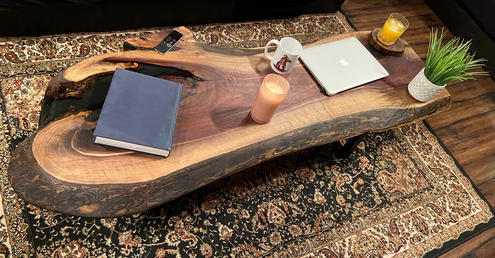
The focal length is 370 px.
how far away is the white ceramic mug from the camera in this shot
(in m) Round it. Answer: approx. 1.1 m
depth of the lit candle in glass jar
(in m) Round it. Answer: approx. 1.0 m
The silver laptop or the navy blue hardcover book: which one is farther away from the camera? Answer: the silver laptop
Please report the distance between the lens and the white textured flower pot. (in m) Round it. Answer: approx. 1.2 m
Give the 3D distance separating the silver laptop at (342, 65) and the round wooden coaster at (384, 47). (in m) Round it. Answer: approx. 0.2 m
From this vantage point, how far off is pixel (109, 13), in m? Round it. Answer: approx. 1.5 m
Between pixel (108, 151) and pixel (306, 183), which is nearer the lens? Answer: pixel (108, 151)
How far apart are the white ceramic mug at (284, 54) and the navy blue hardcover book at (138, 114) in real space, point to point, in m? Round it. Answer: approx. 0.5 m
